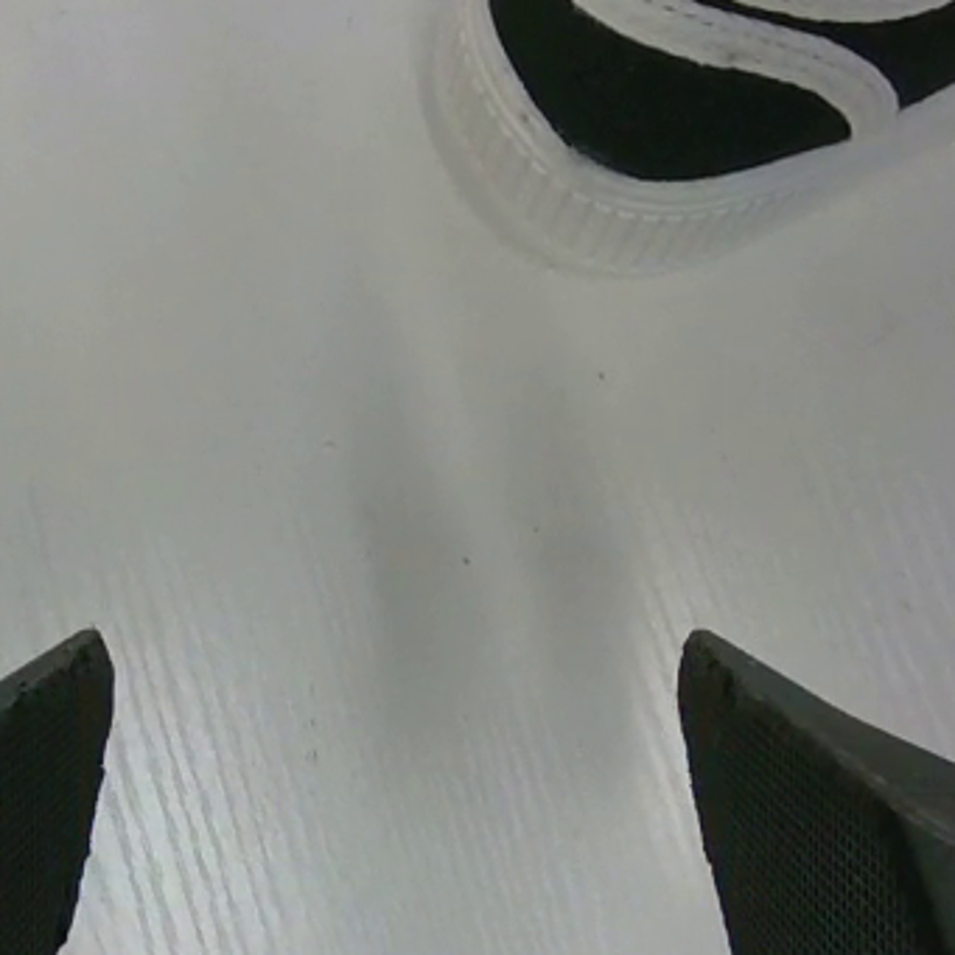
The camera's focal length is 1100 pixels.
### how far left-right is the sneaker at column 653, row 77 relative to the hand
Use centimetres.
Best guess: 4.0 cm to the right.

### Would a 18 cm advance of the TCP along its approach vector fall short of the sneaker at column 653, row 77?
No

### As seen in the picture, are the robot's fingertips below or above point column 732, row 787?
In the picture, the robot's fingertips are above point column 732, row 787.

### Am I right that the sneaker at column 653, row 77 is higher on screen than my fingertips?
Yes.

